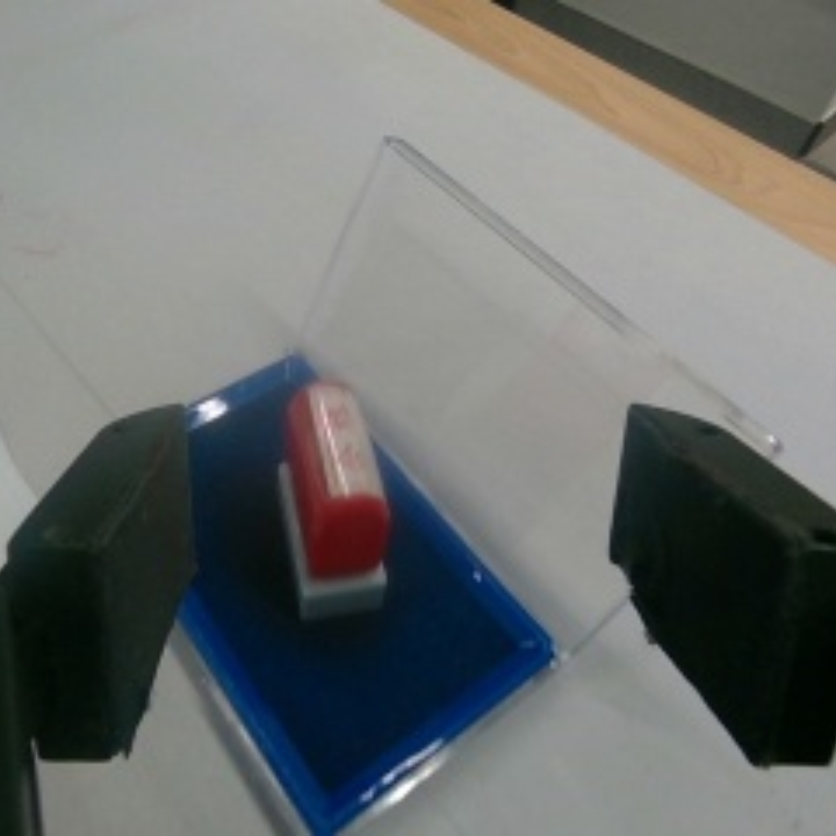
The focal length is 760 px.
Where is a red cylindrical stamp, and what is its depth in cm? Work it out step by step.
Location: (329, 447)
Endpoints: (317, 383), (355, 571)
Span in pixels = sqrt((355 - 317)**2 + (571 - 383)**2) = 192 px
Actual span ~ 4.9 cm
Depth = focal length * actual span / span in pixels = 760 * 4.9 / 192 = 19.4 cm
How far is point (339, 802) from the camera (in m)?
0.19
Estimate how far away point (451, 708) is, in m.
0.20
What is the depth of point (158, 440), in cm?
9.0
